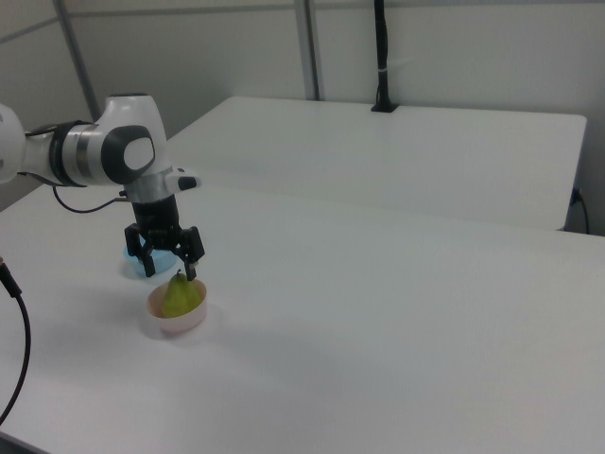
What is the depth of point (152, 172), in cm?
97.3
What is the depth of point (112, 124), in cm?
88.2
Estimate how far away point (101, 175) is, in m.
0.869
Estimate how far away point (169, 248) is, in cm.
103.9
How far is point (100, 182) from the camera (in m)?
0.886
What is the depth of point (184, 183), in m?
1.008
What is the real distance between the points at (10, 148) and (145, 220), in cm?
35.0
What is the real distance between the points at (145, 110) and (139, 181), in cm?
11.9
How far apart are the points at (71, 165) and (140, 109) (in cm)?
14.1
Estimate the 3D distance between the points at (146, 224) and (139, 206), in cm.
3.4
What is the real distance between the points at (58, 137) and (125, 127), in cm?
10.4
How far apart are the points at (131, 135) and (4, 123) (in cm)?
23.6
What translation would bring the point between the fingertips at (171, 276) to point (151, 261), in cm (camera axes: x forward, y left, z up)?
1.0, 4.0, 2.8
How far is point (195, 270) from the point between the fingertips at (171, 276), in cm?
5.8
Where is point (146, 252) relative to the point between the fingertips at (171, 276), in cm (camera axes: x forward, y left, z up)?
-2.8, 3.9, 4.8
